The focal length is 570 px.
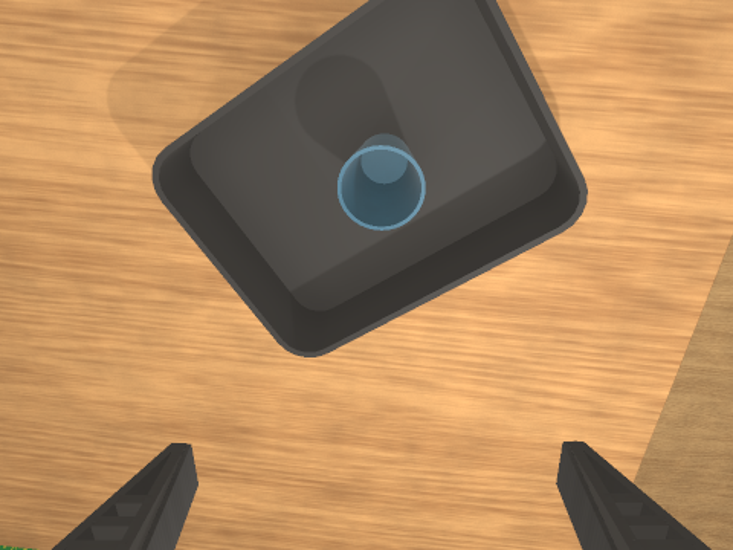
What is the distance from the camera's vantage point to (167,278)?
1.873ft

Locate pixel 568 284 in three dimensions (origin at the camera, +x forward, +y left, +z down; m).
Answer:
(0.548, -0.194, 0.010)

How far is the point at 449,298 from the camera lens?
0.562m

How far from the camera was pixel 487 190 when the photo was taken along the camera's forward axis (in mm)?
507

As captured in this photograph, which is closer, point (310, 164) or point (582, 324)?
point (310, 164)

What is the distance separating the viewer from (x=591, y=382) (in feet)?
1.960

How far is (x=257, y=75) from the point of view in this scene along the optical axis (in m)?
0.477

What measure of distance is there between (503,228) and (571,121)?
0.343 ft

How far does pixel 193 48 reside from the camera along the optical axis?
47.0cm

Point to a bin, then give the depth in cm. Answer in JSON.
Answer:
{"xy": [348, 98], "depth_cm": 47.8}

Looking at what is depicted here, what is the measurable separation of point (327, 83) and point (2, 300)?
415 millimetres

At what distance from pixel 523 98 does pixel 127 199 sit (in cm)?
36.8

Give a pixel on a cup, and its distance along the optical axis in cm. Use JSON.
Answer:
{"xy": [381, 184], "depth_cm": 50.5}

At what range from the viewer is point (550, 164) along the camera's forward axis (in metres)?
0.494

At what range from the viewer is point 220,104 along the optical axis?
490 mm

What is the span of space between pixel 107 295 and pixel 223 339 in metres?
0.126

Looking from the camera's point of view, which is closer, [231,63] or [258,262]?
[231,63]

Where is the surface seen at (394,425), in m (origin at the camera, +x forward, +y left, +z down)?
(0.639, -0.032, 0.169)
